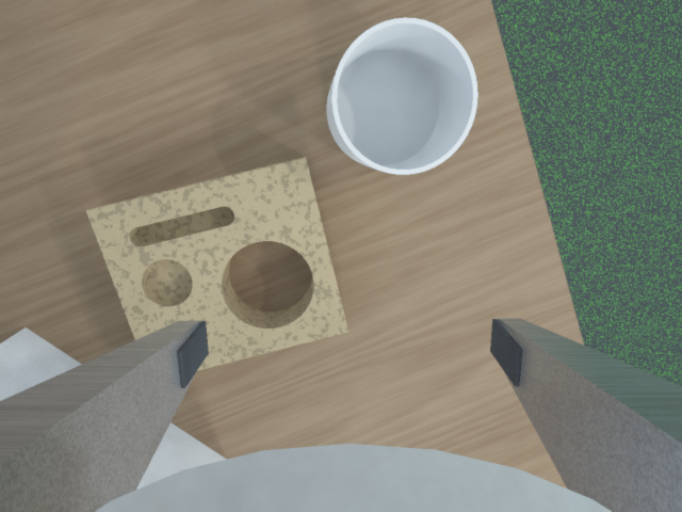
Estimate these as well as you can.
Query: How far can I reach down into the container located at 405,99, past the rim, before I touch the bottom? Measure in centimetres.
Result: 4.4
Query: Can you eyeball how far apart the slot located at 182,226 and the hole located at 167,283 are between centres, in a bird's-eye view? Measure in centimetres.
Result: 2.9
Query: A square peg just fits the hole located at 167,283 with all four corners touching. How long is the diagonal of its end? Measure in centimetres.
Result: 2.4
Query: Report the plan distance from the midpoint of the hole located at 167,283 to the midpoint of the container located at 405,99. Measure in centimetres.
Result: 13.7
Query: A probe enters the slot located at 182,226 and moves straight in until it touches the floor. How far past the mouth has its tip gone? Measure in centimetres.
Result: 1.1
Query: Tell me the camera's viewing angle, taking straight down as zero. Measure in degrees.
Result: 14
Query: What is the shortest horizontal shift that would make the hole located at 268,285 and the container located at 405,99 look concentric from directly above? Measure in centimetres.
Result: 10.5
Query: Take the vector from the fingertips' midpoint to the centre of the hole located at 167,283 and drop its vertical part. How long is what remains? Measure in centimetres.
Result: 7.9
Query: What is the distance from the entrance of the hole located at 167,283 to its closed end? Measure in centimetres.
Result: 0.9
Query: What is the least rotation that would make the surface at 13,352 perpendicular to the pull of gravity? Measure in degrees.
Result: 90
